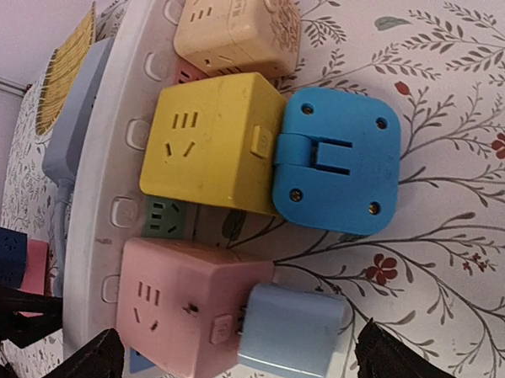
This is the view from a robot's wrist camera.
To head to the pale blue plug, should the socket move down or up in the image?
Down.
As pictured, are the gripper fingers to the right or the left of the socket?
Right.
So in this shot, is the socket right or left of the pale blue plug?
Left.
